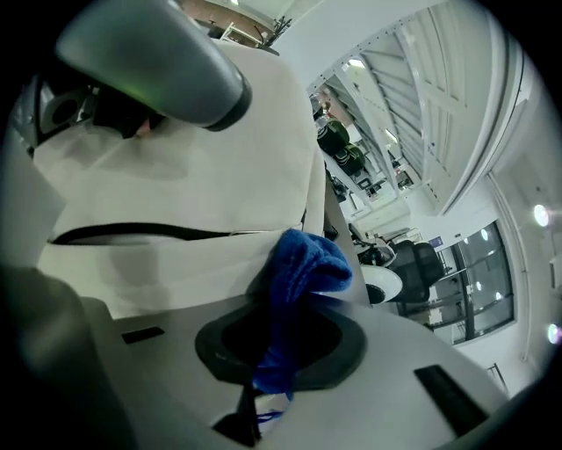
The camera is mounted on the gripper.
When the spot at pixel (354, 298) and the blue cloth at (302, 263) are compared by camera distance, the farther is the spot at pixel (354, 298).
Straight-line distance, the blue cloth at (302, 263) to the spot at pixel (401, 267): 1156mm.
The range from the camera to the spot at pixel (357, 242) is 866mm.
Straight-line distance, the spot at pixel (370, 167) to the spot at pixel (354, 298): 1448mm.
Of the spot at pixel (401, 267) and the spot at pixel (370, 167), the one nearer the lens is the spot at pixel (401, 267).
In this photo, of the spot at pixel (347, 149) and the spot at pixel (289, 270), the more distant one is the spot at pixel (347, 149).
